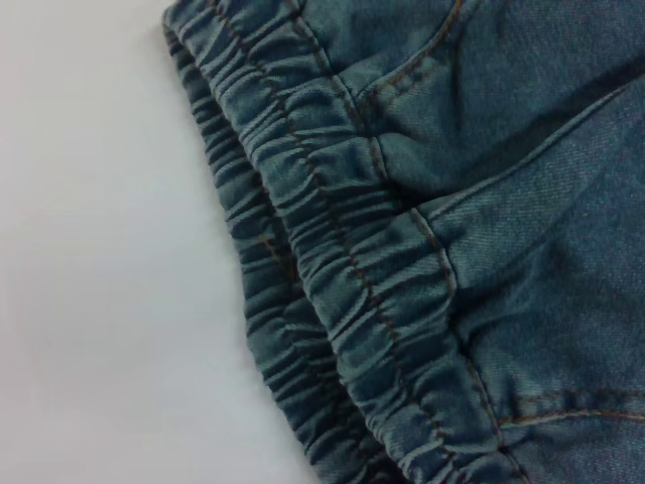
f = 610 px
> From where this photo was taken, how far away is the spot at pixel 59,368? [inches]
approx. 9 in
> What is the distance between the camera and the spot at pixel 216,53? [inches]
approx. 9 in
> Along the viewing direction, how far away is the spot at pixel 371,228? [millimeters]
approx. 217 mm
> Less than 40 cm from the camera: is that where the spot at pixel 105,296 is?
yes
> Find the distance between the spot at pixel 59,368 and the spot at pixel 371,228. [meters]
approx. 0.13 m
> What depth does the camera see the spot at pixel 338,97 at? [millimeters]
approx. 225 mm
